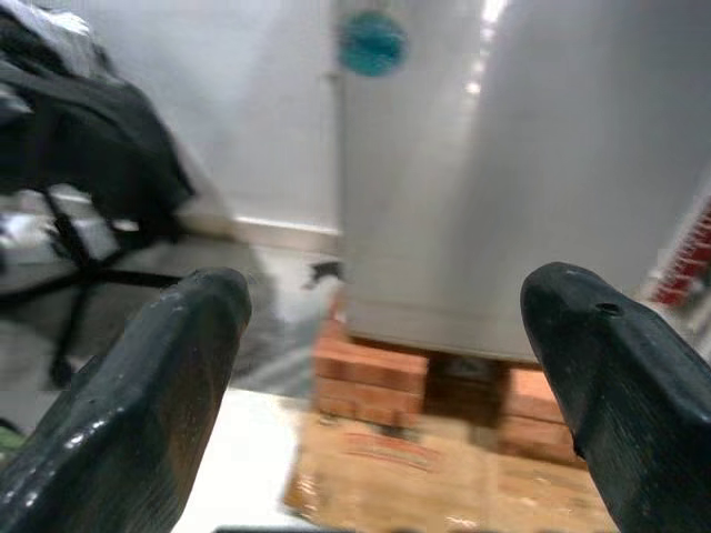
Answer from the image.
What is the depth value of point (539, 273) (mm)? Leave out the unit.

102

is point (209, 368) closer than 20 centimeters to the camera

Yes

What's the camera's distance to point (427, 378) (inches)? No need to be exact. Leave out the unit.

39

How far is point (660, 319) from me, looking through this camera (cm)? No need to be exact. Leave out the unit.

8

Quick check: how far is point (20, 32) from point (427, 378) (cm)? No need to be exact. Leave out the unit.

103

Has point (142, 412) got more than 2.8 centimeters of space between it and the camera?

Yes

